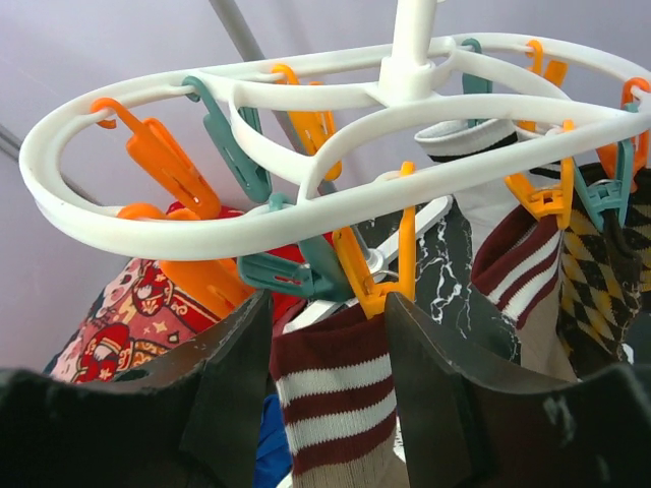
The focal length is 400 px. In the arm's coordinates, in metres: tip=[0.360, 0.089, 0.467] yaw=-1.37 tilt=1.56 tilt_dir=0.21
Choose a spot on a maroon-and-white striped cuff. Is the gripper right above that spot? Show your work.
Maroon-and-white striped cuff: pixel (516, 261)
Going straight down, the gripper lands at: (324, 300)
Gap right in the image: about 0.081 m
Gap up in the image: about 0.063 m
Image right, in the arm's axes = (cos(yaw), sin(yaw)) = (cos(-1.37), sin(-1.37)) = (0.199, -0.980)
Image up, in the arm's axes = (-sin(yaw), cos(yaw)) = (0.980, 0.199)
Move = gap right * image right + gap up * image up = 0.081 * (0.199, -0.980) + 0.063 * (0.980, 0.199) = (0.078, -0.067) m
Goal = tip + move = (0.360, 0.089) + (0.078, -0.067) = (0.438, 0.022) m
Distance to move = sqrt(0.078^2 + (-0.067)^2) = 0.103 m
Lined up (within 0.02 m)? 0.103 >= 0.02, so no
